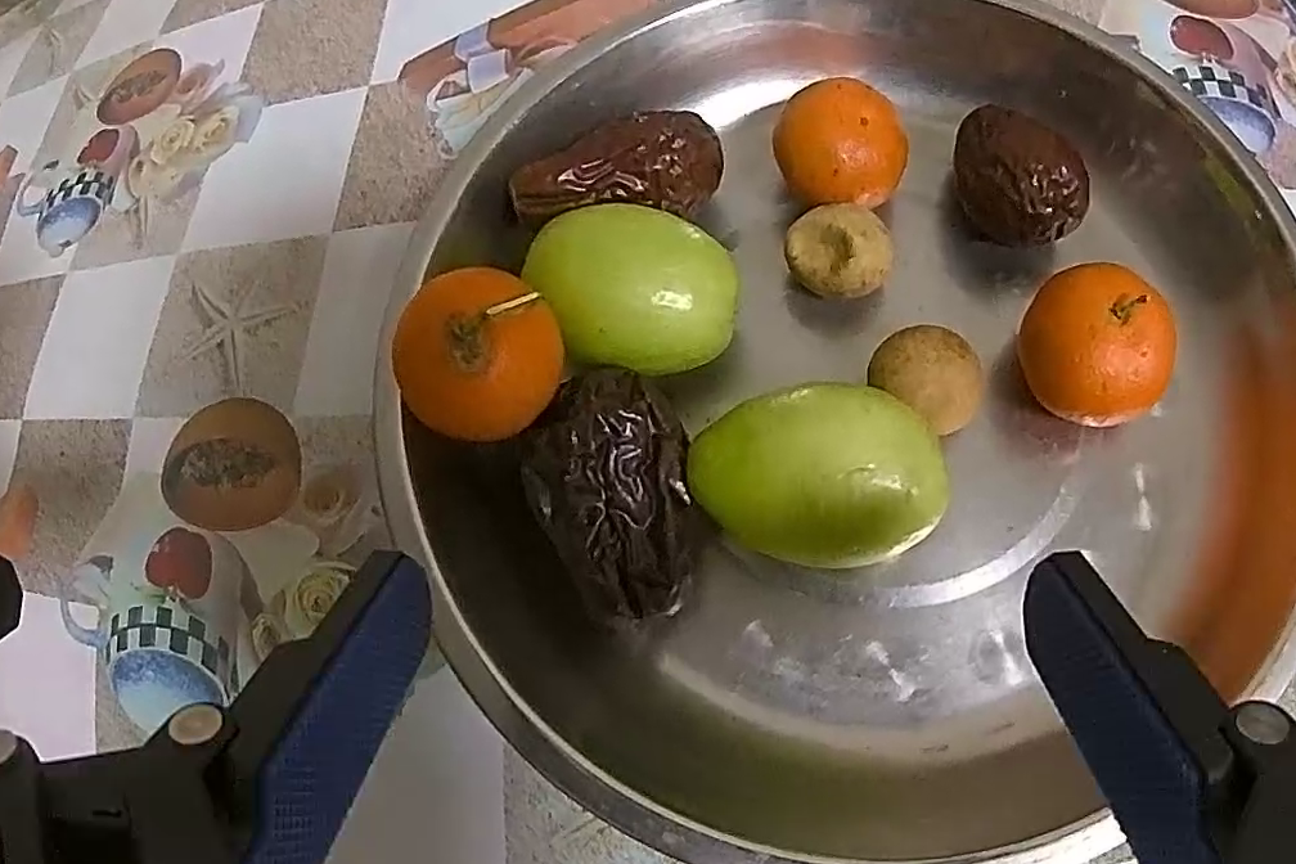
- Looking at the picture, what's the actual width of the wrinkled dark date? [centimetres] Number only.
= 3
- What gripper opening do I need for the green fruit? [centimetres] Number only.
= 5
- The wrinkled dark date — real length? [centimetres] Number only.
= 5
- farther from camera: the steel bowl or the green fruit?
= steel bowl
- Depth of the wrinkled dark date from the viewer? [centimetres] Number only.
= 16
